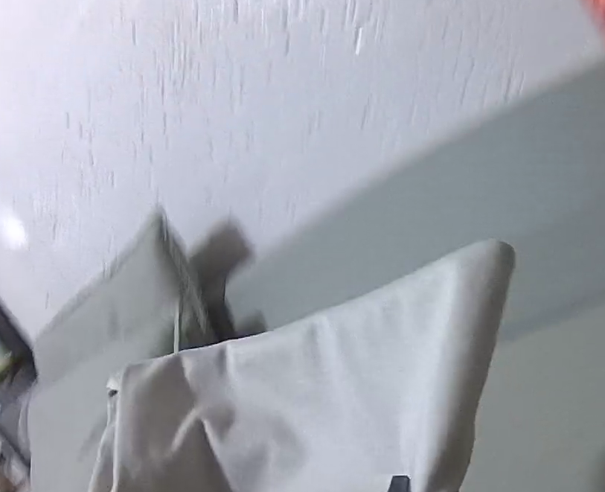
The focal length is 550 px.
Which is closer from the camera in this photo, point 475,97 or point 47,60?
point 475,97

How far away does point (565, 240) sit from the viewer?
556mm

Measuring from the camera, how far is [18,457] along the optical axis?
5.565 feet

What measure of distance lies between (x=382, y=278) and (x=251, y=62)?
409mm

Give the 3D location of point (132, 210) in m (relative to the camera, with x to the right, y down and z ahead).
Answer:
(-0.363, -0.086, 1.142)

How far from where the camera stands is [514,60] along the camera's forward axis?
25.93 inches

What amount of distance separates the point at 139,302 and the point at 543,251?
0.72 m

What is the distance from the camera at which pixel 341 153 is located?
852mm

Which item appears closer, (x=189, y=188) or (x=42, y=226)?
(x=189, y=188)

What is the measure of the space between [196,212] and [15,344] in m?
1.05

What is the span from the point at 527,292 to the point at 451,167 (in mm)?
178

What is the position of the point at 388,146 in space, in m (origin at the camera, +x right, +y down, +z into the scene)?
(0.121, -0.149, 0.807)

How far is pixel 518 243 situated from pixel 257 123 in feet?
1.58

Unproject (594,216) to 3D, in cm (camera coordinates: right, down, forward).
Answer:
(30.5, -4.1, 53.1)

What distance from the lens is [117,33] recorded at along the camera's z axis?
37.59 inches

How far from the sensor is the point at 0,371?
1.71m

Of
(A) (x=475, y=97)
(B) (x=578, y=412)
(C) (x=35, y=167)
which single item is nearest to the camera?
(B) (x=578, y=412)

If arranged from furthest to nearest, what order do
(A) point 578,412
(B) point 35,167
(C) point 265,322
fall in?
(B) point 35,167, (C) point 265,322, (A) point 578,412

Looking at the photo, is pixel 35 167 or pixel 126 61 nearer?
pixel 126 61

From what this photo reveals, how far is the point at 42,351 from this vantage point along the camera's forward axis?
4.603 feet

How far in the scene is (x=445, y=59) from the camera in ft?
2.32

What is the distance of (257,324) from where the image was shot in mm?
929

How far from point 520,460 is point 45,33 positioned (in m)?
1.18
